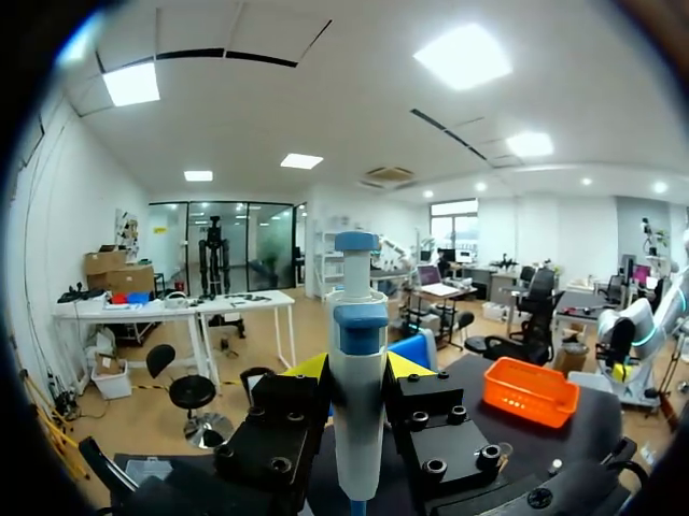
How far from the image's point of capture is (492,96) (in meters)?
1.39

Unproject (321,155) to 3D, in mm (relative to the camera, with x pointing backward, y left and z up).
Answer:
(-3276, 541, 1802)

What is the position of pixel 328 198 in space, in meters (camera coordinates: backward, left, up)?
(-4.933, 0.597, 1.585)

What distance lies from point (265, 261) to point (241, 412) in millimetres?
4801

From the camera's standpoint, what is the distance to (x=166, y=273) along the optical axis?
4.15 metres

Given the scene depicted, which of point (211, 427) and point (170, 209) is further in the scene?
point (170, 209)

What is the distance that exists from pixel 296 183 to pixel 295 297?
2602 mm

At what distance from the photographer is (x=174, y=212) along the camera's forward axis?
421.6cm

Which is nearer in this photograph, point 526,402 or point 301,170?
point 526,402

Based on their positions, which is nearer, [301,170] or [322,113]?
[322,113]

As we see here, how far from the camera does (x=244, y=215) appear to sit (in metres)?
5.24

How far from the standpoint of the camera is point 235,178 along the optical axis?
161.02 inches

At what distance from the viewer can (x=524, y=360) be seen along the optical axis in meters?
1.02

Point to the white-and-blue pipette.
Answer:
(357, 313)

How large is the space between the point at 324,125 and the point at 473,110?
5.640 feet

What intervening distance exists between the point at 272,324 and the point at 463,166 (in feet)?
13.45

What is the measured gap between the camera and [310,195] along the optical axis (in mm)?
4889

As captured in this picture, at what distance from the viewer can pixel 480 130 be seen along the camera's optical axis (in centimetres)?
209.7
